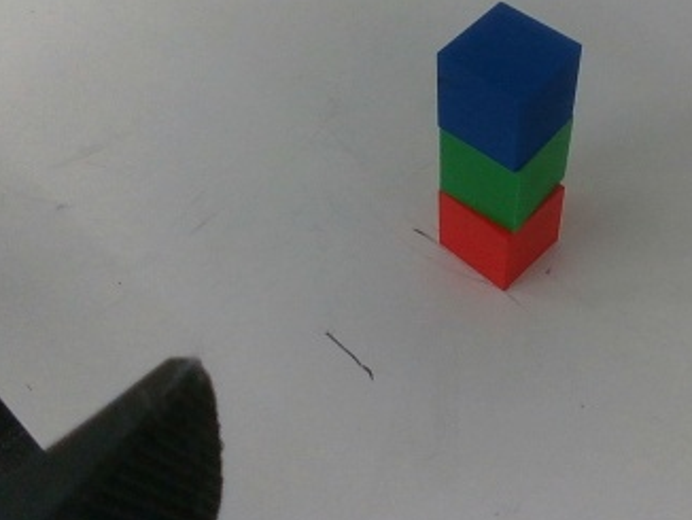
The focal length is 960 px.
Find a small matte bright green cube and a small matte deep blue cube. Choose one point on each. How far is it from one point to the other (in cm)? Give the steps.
Small matte bright green cube: at (502, 192), depth ≈ 49.1 cm
Small matte deep blue cube: at (512, 60), depth ≈ 45.1 cm
Difference across the image ≈ 6.3 cm
Depth difference = 49.1 - 45.1 = 4.0 cm
Total distance = √(difference across the image² + depth difference²) = √(6.3² + 4.0²) = 7.5 cm
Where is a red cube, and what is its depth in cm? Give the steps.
Position in the image: (497, 251)
Edges: (440, 241), (557, 235)
Apparent size = √((557 - 440)² + (241 - 235)²) = 117 px
Physical size ≈ 6.7 cm
Distance from the camera = focal length · physical size / apparent size = 960 · 6.7 / 117 = 55.0 cm
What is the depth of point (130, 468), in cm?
8.9
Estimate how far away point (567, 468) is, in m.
0.476
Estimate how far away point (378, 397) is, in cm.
49.9
